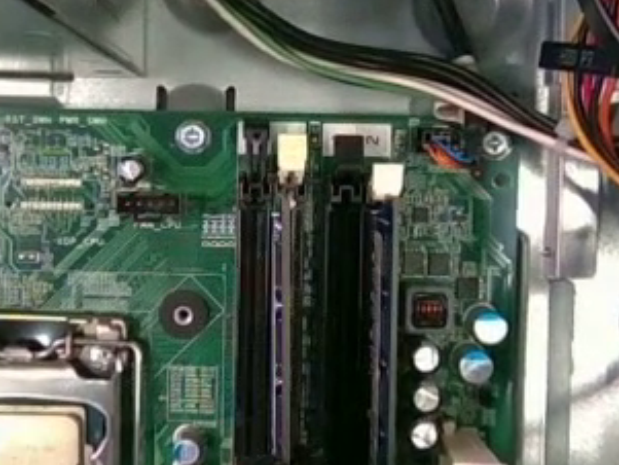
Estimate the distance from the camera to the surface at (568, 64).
Approximately 17.2 cm.
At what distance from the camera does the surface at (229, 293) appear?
Approximately 19.9 cm.
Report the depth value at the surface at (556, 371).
Approximately 21.4 cm.
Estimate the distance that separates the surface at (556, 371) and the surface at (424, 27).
Approximately 9.2 cm.
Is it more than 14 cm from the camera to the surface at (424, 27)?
Yes.
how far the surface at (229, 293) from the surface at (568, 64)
Approximately 9.2 cm.
